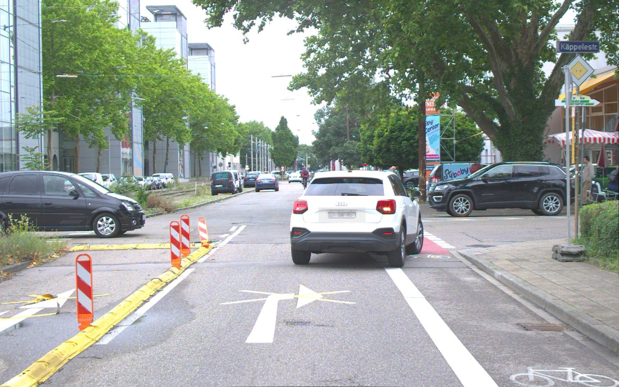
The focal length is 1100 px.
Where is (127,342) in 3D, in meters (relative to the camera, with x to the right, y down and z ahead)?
(-1.68, 1.42, 10.32)

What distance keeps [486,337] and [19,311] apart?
18.3 feet

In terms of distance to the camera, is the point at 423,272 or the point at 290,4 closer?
the point at 423,272

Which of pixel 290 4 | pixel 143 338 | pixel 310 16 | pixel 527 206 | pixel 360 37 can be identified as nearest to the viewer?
pixel 143 338

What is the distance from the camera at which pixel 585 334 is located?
10895 millimetres

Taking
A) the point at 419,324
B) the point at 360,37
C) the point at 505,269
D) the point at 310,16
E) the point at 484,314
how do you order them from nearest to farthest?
the point at 419,324, the point at 484,314, the point at 505,269, the point at 310,16, the point at 360,37

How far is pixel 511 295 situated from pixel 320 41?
111ft

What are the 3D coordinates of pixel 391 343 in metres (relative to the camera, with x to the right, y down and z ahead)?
(0.77, 1.40, 10.14)

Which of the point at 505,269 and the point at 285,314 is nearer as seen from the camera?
the point at 285,314

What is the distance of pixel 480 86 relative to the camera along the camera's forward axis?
4067 centimetres

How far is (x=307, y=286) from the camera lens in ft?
49.0

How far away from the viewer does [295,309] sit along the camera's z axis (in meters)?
12.6

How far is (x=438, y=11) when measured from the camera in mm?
39179

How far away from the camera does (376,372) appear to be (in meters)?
8.82

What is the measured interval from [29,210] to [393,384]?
18.9 meters

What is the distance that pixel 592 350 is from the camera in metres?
9.96

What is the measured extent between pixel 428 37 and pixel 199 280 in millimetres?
17740

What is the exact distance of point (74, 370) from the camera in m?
8.78

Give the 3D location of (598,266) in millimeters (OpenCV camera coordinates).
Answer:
(4298, 1134, 16337)

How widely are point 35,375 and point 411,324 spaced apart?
4.58m

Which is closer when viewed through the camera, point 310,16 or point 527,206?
point 527,206

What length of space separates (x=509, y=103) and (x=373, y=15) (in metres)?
5.82

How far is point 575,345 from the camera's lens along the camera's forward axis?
10188mm
